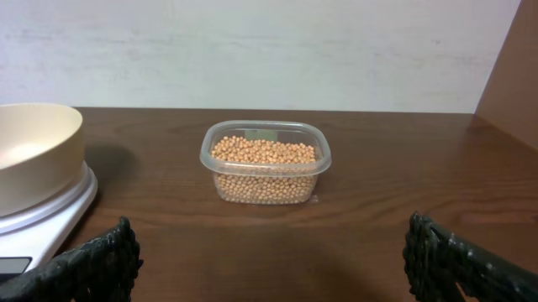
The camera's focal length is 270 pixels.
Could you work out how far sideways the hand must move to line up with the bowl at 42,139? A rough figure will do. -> left: 29 centimeters
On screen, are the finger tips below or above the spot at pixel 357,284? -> above
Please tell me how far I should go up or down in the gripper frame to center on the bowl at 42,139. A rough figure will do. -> down: 6 centimeters
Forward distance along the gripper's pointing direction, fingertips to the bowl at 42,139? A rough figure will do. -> 25 centimeters
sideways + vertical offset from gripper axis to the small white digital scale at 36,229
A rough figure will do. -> left: 24 centimeters, down: 12 centimeters
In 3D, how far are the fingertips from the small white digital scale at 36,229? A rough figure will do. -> 30 centimeters
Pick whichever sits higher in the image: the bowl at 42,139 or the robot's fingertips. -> the bowl at 42,139
